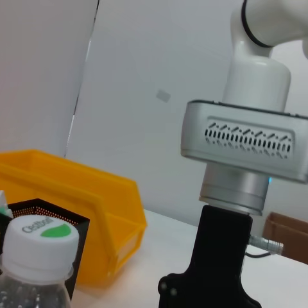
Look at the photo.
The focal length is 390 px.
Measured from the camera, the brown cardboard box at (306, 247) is 2436 mm away.
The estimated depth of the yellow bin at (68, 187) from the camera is 468 mm.
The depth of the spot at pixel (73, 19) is 825 mm.
